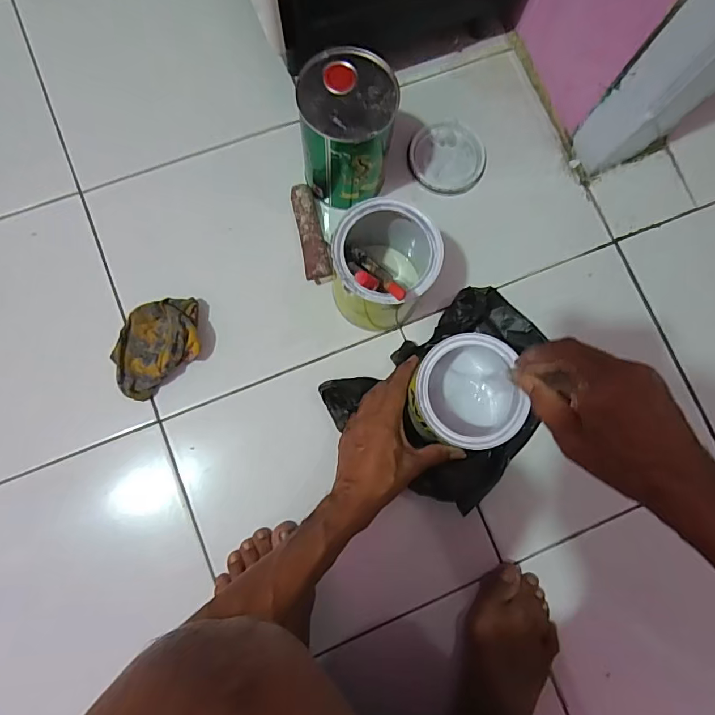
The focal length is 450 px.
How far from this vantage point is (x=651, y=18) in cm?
43.7

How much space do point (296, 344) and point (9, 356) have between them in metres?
0.36

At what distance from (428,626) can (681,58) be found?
62.3 centimetres

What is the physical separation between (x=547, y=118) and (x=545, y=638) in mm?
621

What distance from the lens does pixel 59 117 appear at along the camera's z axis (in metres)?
0.56

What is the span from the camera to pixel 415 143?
0.58m

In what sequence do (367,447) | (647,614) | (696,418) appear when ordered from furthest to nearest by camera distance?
(696,418), (647,614), (367,447)

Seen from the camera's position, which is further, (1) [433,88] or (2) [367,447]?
(1) [433,88]

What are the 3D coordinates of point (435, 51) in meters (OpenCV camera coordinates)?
(0.101, -0.396, 0.588)

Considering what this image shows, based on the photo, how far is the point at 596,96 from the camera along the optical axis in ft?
1.73

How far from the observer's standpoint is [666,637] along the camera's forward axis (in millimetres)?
477

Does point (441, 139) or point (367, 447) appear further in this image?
point (441, 139)

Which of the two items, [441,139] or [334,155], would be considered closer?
[334,155]

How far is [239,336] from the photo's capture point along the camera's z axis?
0.60 m

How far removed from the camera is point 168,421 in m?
0.52

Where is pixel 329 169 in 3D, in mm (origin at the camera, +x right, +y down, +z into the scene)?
(-30, -201, 484)

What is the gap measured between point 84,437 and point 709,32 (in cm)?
81.9

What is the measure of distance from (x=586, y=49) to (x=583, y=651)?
679 millimetres

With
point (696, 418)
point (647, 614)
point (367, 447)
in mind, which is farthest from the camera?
point (696, 418)

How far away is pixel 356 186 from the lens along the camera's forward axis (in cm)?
51.2

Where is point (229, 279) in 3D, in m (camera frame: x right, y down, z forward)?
(-0.165, -0.101, 0.585)

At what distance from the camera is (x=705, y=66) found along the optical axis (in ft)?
1.37

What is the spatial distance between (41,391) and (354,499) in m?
0.45
